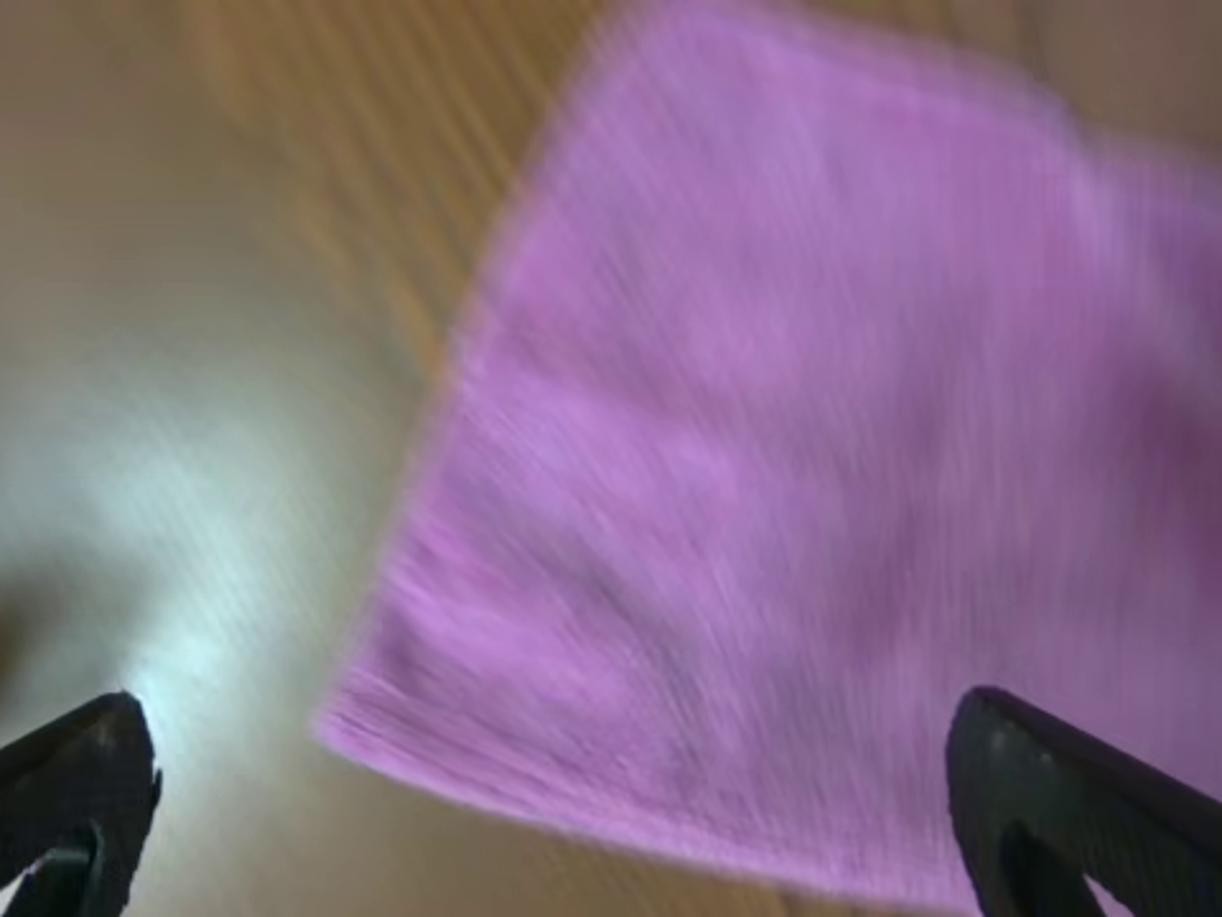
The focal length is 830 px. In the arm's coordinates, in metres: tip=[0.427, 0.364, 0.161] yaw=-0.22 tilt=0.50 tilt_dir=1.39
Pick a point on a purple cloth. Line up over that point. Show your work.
Purple cloth: at (897, 429)
Where the gripper would land: (550, 603)
Gap right in the image ≈ 0.109 m
Gap up in the image ≈ 0.055 m
Image right, in the arm's axes = (cos(yaw), sin(yaw)) = (cos(-0.22), sin(-0.22)) = (0.976, -0.218)
Image up, in the arm's axes = (-sin(yaw), cos(yaw)) = (0.218, 0.976)
Move = gap right × image right + gap up × image up = 0.109 × (0.976, -0.218) + 0.055 × (0.218, 0.976) = (0.118, 0.030) m
Goal = tip + move = (0.427, 0.364) + (0.118, 0.030) = (0.545, 0.394) m
Distance to move = √(0.118² + 0.030²) = 0.122 m
Lined up already (within 0.02 m)? 0.122 ≥ 0.02, so no
